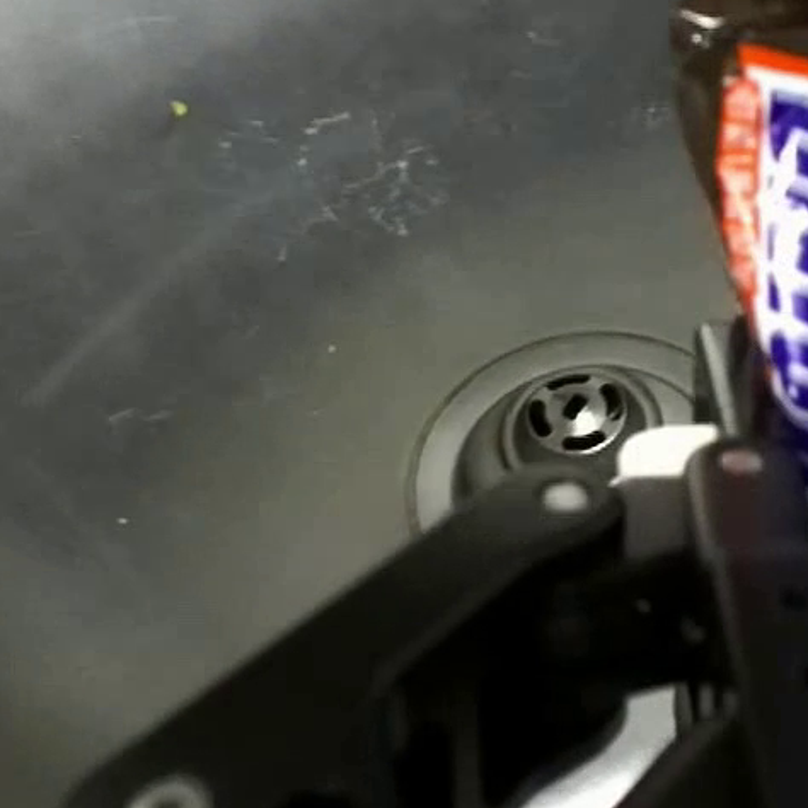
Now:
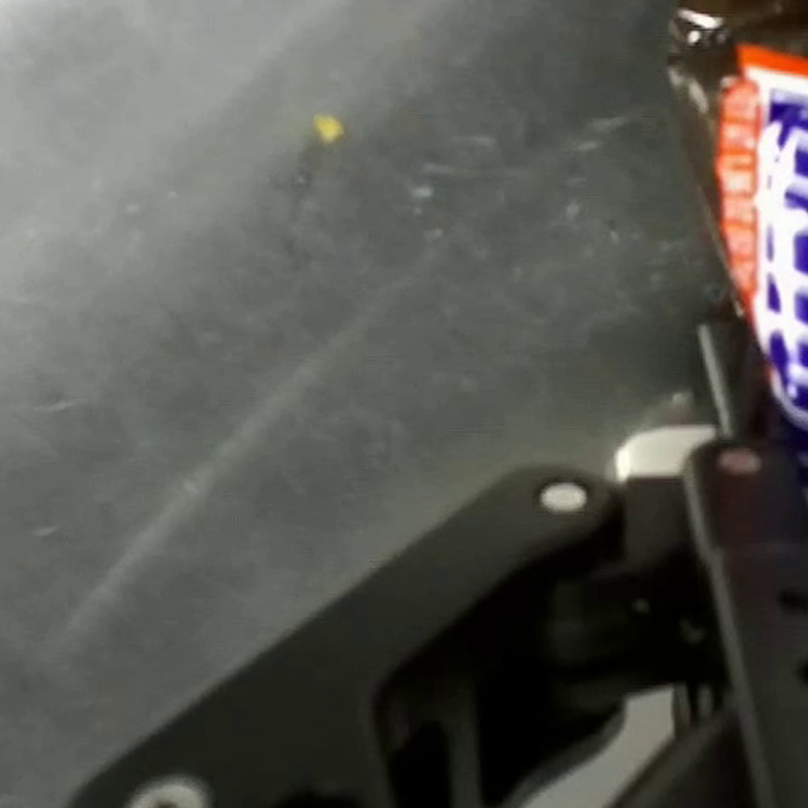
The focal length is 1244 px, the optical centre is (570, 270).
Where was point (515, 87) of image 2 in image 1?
[276, 98]
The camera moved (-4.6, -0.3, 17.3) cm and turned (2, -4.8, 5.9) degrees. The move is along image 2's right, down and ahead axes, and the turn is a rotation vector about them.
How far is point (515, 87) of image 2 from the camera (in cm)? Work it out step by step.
In image 1: (276, 98)
Lens distortion: small
Corrected for the turn = (276, 98) rotated by (-2, 4.8, -5.9) degrees = (371, 170)
Parallax in x = 371 - 515 = -144 px
Pixels from centre = 371 - 570 = -199 px
Depth = (focal length * move right - pixels from centre * move ahead) / parallax = (1244 * (-4.6) - (-199) * 17.3) / (-144) = (-5722.4 - (-3442.7)) / (-144) = -2279.7 / (-144) = 15.8 cm
